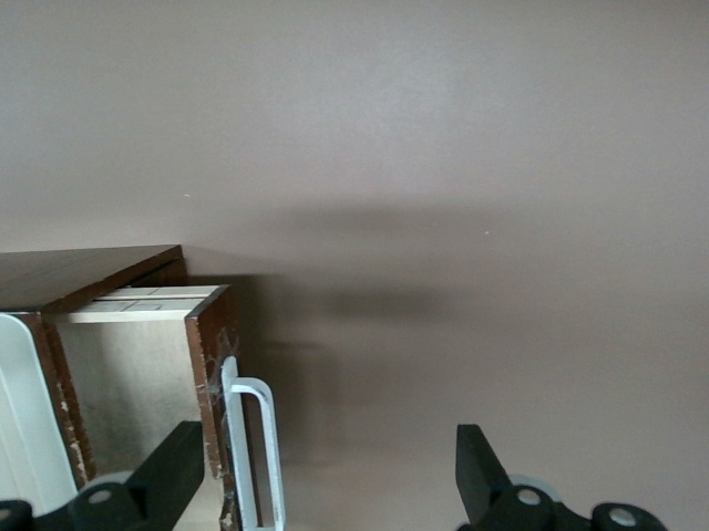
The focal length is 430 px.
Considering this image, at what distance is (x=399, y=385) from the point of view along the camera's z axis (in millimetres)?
526

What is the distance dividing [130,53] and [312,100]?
7.59 inches

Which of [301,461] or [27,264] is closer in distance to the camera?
[27,264]

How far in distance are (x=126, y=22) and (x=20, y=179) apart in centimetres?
21.7

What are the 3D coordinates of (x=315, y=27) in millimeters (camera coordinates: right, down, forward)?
(-42, -239, 416)

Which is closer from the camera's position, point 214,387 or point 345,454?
point 214,387

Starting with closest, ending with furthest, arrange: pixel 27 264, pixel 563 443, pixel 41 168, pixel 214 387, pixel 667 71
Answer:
pixel 214 387, pixel 667 71, pixel 27 264, pixel 41 168, pixel 563 443

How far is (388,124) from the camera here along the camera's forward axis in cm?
43.7

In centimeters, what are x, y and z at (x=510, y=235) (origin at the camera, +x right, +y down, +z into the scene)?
(16.4, -4.0, 46.2)

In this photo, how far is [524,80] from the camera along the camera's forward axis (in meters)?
0.416

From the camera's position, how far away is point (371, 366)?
0.521 metres

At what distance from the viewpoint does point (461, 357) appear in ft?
1.669

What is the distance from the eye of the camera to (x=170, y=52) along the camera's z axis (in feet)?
1.418

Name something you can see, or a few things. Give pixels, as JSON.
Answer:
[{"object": "handle", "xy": [252, 443]}]

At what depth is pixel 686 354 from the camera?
0.487 metres

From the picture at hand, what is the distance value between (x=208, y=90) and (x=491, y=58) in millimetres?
284

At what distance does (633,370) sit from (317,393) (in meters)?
0.376

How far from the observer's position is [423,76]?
1.384 ft
